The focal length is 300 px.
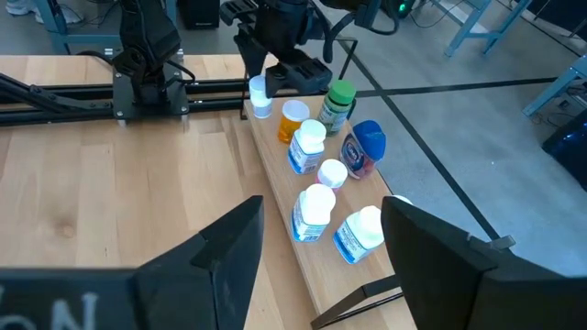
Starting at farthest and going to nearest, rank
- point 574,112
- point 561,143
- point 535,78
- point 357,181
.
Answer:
point 535,78
point 574,112
point 561,143
point 357,181

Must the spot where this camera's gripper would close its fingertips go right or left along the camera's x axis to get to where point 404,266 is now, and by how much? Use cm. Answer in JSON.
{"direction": "right", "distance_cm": 2.3}

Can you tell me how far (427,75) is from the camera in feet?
8.723

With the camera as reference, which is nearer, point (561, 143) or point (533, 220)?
point (533, 220)

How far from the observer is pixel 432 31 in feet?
10.850

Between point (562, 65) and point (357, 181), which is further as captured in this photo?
point (562, 65)

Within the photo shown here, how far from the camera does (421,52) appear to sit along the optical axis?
2.916 metres

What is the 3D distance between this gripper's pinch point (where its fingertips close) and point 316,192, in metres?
0.269

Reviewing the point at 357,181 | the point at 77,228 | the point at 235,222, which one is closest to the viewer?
the point at 235,222

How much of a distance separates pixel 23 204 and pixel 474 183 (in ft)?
7.118

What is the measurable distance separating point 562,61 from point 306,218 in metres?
4.847

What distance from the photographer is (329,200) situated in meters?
0.379

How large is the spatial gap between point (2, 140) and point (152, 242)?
0.300 m

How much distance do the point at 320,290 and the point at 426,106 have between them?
90.51 inches

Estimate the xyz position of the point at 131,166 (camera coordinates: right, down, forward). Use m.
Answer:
(-0.264, 0.004, 0.483)

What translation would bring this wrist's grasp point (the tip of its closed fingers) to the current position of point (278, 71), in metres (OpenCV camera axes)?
(-0.029, -0.143, 0.291)

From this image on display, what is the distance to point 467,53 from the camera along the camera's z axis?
3152mm

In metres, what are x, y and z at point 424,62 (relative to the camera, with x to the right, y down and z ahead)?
(1.254, -0.963, 2.795)

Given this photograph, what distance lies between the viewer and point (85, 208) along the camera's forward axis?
42.4cm

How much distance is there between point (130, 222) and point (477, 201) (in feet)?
6.445

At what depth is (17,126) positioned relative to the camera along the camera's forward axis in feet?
1.576

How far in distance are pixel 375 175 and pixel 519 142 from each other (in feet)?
8.029

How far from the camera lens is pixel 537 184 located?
80.73 inches

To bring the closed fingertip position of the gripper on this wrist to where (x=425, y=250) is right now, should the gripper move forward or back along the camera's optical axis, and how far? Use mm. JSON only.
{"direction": "back", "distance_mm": 32}

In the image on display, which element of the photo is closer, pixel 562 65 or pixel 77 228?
pixel 77 228

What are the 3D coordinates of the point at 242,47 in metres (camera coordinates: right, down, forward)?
(-0.070, -0.165, 0.417)

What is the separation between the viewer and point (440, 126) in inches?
87.23
